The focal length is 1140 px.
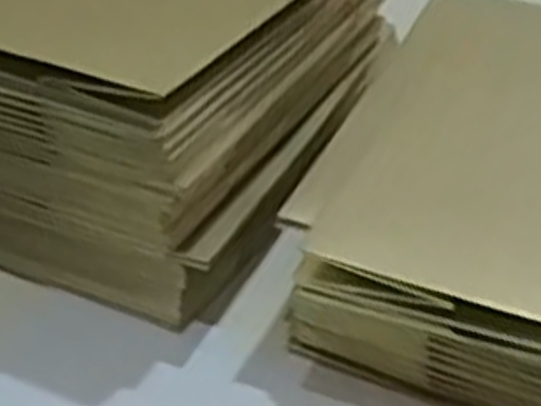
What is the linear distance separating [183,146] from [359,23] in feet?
0.77

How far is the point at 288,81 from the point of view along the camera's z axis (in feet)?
1.91

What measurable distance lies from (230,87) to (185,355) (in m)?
0.12

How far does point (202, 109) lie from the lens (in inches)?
19.67

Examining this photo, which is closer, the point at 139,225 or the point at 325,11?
the point at 139,225

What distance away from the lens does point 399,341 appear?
0.50 meters

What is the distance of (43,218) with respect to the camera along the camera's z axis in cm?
53.2

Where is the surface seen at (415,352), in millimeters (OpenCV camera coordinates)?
(62, 64, 497)

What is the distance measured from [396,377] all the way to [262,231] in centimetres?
11.6

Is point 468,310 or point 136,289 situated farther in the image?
point 136,289

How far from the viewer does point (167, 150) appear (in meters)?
0.47

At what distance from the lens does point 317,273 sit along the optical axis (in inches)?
18.07

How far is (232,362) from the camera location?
52.0 cm

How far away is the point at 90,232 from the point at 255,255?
99 mm

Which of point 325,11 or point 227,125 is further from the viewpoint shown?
point 325,11

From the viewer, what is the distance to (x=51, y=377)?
497mm

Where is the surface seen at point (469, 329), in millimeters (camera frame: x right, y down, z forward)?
(74, 47, 438)

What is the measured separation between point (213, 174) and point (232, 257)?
0.07 metres

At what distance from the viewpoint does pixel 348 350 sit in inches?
20.28

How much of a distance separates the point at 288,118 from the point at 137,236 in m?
0.13

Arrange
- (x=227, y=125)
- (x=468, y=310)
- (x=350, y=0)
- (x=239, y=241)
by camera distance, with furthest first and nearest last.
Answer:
1. (x=350, y=0)
2. (x=239, y=241)
3. (x=227, y=125)
4. (x=468, y=310)

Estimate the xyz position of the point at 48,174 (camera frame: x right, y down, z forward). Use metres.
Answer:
(-0.099, -0.013, 0.504)

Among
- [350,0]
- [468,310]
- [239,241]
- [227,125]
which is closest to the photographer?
[468,310]
